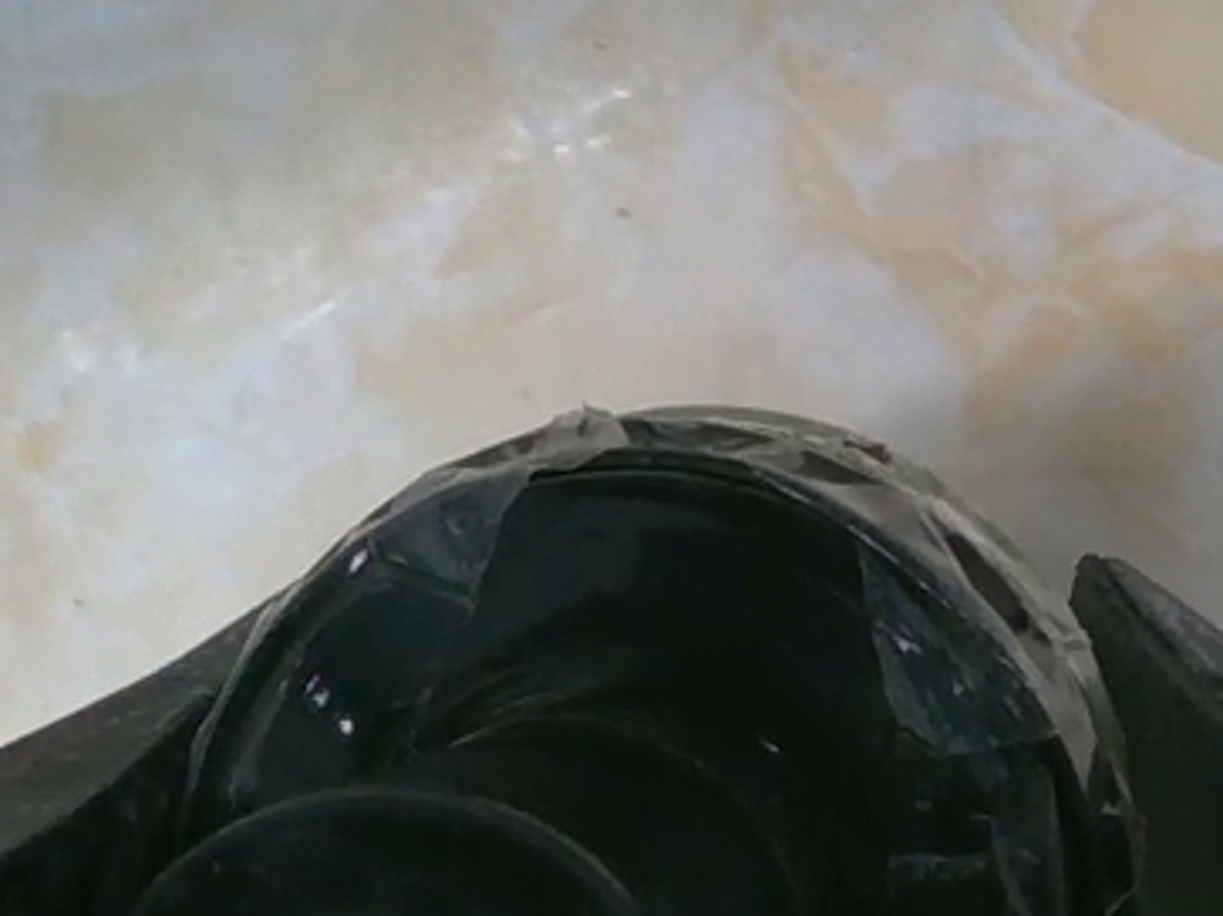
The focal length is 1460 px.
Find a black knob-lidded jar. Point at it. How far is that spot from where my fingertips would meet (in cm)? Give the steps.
Where the fingertips would meet: at (733, 591), depth ≈ 14.9 cm
Black knob-lidded jar: at (726, 634), depth ≈ 9.9 cm
Forward = object depth − fingertip depth = 9.9 − 14.9 = -5.0 cm
Right of the fingertips ≈ 0.1 cm
Down from the fingertips ≈ -0.4 cm
Total distance = √(forward² + right² + down²) = √((-5.0)² + 0.1² + (-0.4)²) = 5.0 cm
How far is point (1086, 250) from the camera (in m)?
0.20
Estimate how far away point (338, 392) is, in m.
0.21
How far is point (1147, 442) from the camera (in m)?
0.20
